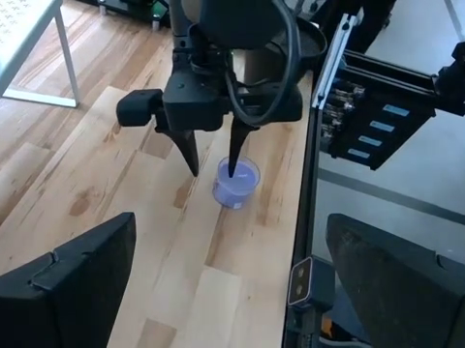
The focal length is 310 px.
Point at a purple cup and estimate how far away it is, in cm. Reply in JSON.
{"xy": [235, 184], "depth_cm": 37.2}
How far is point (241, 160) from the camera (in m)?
0.394
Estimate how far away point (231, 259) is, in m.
0.354
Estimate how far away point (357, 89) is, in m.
0.604
